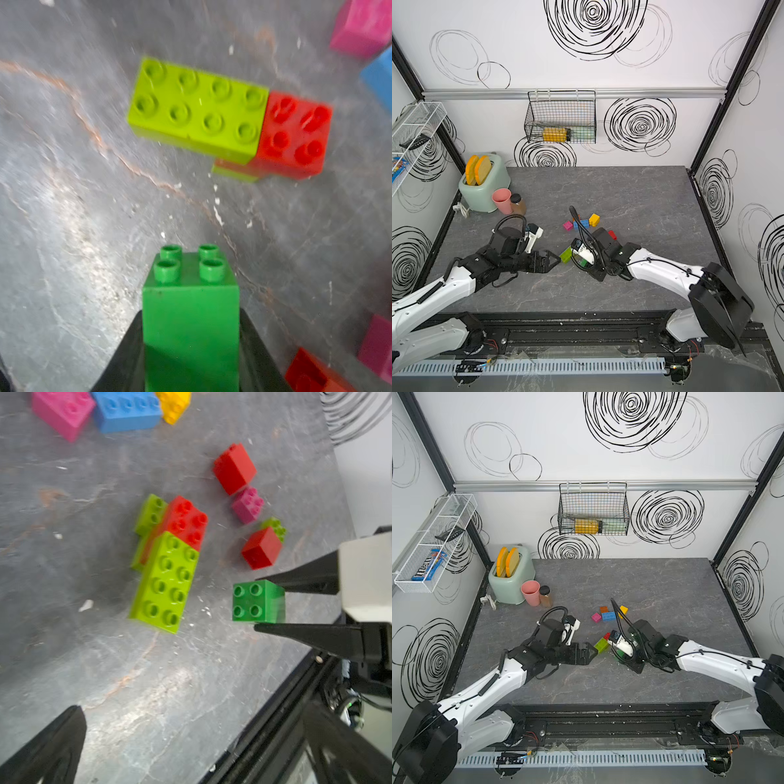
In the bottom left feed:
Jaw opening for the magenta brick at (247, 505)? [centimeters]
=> Somewhere near 3.8 centimeters.
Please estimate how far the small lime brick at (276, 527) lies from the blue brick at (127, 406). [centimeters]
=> approx 22.1 centimeters
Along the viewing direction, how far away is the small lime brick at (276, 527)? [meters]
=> The camera is 0.319 meters from the small lime brick at (276, 527).
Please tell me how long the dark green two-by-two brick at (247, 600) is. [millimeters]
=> Best guess, 46 millimeters.
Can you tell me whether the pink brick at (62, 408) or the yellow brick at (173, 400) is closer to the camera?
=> The pink brick is nearer.
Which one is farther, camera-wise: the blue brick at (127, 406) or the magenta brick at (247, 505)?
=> My answer is the magenta brick.
